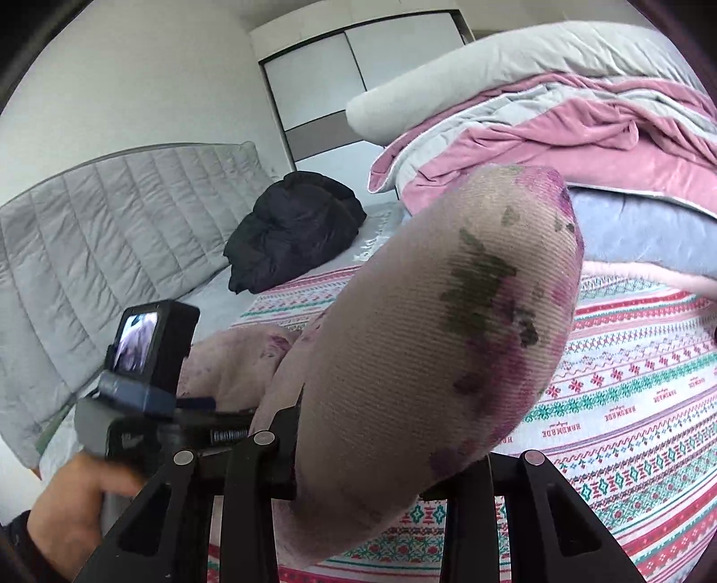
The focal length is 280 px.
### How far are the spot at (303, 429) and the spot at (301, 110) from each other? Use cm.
I get 238.5 cm.

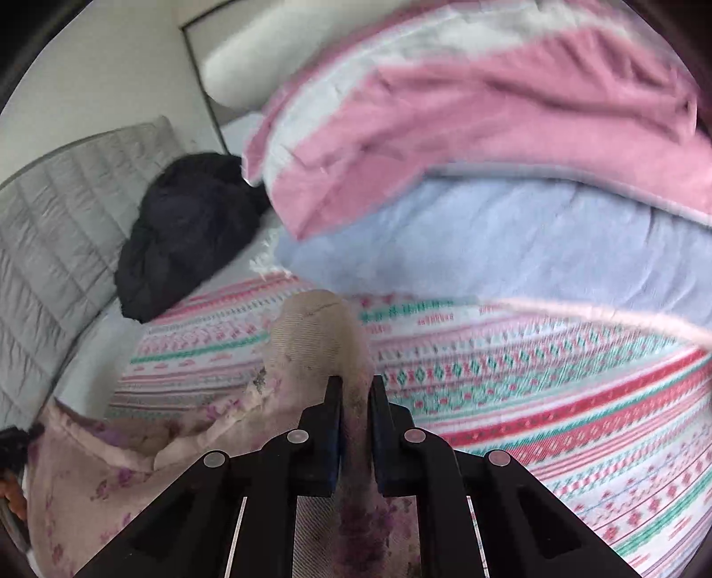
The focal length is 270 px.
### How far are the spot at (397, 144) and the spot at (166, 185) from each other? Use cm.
I get 52.8 cm.

